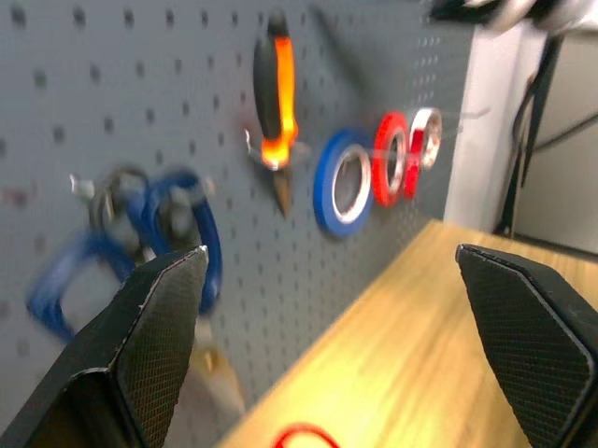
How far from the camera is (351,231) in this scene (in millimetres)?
418

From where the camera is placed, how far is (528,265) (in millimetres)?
81

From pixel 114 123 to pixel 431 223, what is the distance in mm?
618

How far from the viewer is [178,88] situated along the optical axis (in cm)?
21.1

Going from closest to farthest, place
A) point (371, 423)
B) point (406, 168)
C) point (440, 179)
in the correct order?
1. point (371, 423)
2. point (406, 168)
3. point (440, 179)

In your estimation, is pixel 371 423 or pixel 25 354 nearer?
pixel 25 354

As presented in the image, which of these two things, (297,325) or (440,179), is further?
(440,179)

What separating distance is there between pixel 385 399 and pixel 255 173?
268 mm

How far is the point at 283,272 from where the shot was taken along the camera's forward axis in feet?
1.152

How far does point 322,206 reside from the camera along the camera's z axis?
1.161 ft

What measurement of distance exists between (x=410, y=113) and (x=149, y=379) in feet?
1.586

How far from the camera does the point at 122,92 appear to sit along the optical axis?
0.614 ft

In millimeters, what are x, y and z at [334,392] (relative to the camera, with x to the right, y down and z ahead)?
(39, 173, 384)

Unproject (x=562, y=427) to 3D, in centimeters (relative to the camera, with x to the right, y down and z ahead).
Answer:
(4.7, 3.5, 6.4)

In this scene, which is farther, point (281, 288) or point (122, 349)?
point (281, 288)

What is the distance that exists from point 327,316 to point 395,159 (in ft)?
0.703

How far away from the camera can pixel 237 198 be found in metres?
0.271

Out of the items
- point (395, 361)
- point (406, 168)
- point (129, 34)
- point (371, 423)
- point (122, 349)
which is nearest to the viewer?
point (122, 349)

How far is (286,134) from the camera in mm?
267

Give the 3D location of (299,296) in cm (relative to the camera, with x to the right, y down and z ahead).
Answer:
(0.2, 7.2, 38.8)

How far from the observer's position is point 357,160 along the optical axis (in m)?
0.396

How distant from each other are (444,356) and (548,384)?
1.295ft

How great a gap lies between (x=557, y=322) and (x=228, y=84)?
0.732 feet
